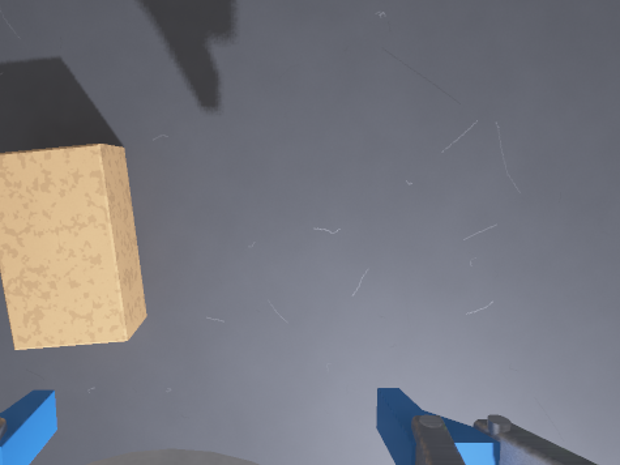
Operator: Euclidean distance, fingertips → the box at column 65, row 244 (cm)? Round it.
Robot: 9 centimetres
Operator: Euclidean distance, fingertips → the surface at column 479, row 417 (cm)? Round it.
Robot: 15 centimetres
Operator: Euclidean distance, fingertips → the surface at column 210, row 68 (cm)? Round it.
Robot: 13 centimetres
